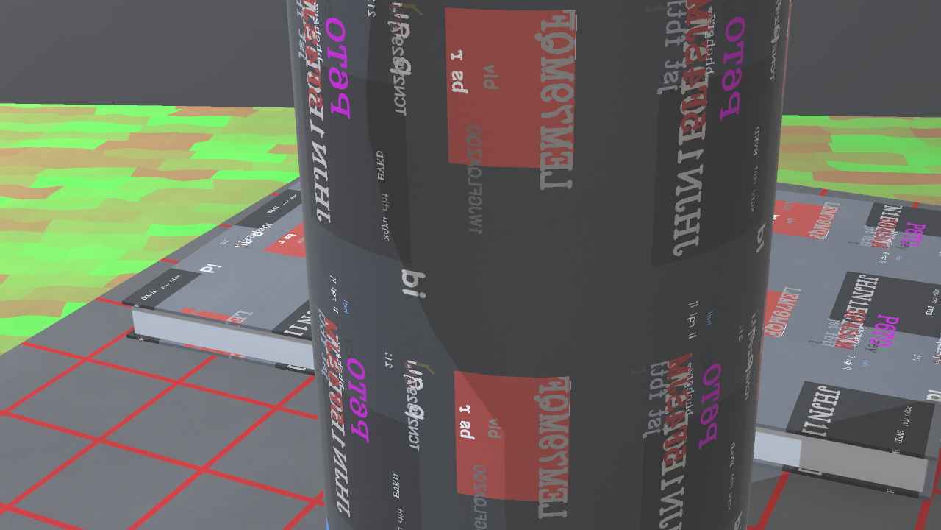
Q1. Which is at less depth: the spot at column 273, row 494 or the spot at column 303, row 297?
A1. the spot at column 273, row 494

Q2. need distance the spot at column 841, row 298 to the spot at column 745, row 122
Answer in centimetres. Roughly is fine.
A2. 20cm

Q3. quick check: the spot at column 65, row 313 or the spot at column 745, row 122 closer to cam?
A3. the spot at column 745, row 122

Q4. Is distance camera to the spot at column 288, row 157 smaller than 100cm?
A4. yes

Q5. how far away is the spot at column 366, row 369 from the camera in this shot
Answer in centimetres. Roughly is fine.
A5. 20cm

